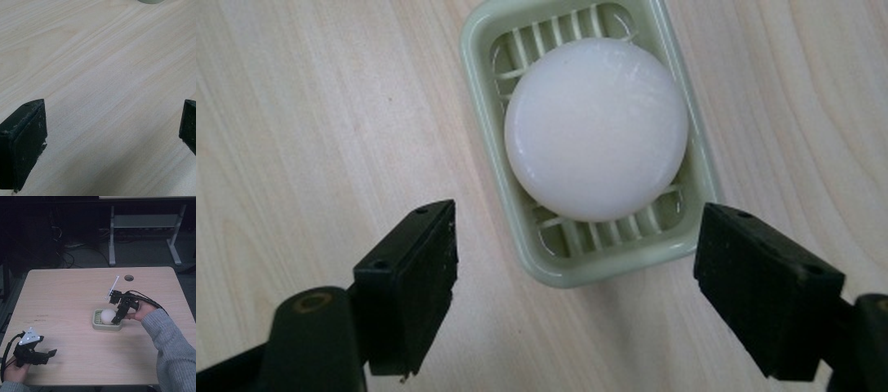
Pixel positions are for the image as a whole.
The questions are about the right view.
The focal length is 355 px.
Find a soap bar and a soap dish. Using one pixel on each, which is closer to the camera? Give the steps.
Soap bar: pixel (594, 128), depth ≈ 12.2 cm
Soap dish: pixel (481, 49), depth ≈ 14.6 cm
Comparison: 12.2 < 14.6
Answer: soap bar
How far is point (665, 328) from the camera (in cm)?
17.4
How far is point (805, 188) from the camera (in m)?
0.172
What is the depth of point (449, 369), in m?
0.178
